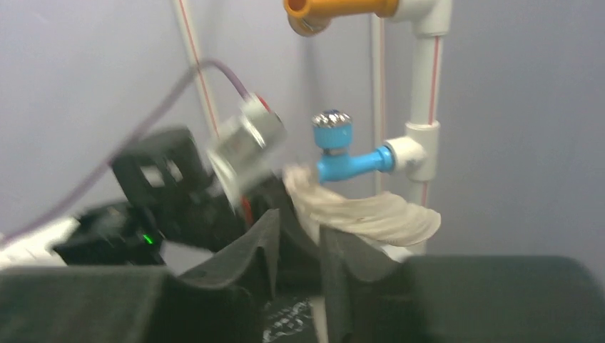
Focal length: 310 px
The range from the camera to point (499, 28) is 17.2 in.
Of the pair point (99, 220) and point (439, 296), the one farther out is point (99, 220).
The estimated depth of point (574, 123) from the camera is 15.1 in.
